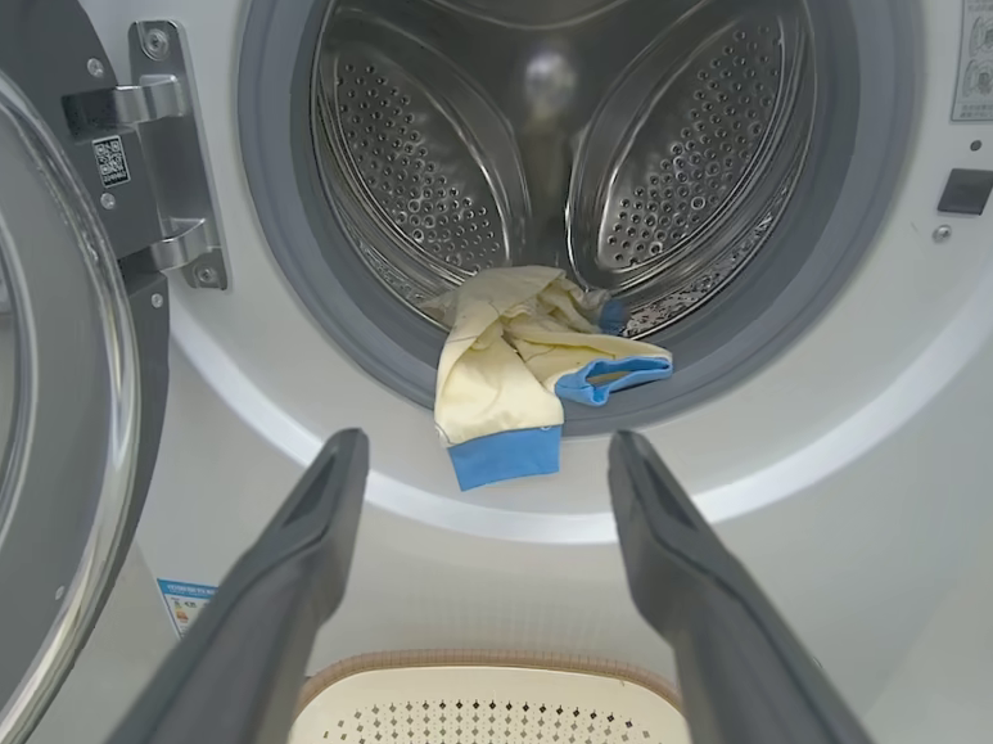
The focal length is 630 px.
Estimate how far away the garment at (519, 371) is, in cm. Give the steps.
Physical span ≈ 13.2 cm
Edge pixels: (435, 388), (651, 345)
Apparent span = √((651 - 435)² + (388 - 345)²) = 220 px
Distance from the camera = focal length × physical span / apparent span = 630 × 13.2 / 220 = 37.8 cm
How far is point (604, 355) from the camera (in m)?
0.381
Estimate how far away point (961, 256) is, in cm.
31.4
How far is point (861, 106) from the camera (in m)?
0.279
